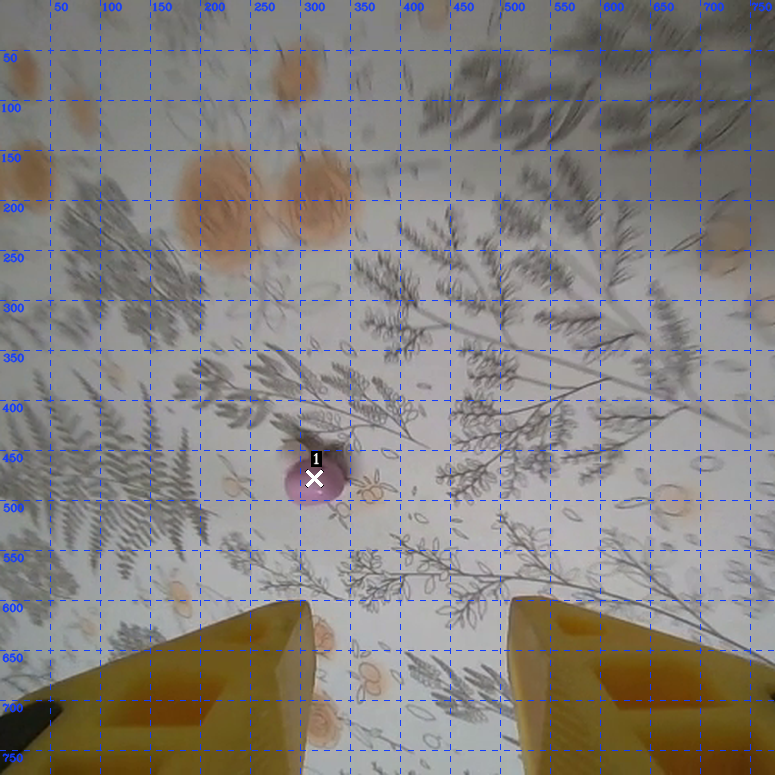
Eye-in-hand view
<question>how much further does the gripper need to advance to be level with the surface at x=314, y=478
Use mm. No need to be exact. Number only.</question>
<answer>109</answer>
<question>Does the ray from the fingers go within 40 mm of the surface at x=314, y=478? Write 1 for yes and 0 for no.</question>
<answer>0</answer>
